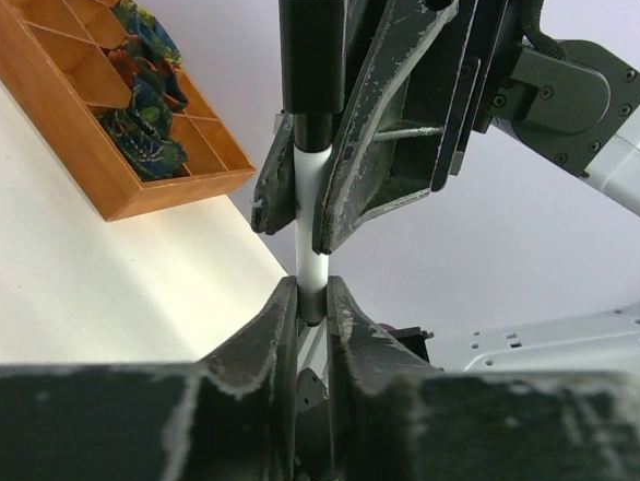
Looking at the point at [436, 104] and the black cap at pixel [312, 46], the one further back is the point at [436, 104].
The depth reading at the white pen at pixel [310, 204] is 11 centimeters.
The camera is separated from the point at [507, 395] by 3 centimeters.
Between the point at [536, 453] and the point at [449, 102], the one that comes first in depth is the point at [536, 453].
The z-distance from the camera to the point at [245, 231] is 57 centimeters.
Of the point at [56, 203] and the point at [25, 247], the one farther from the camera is the point at [56, 203].
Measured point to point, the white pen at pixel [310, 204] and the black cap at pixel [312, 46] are 4 centimeters apart.
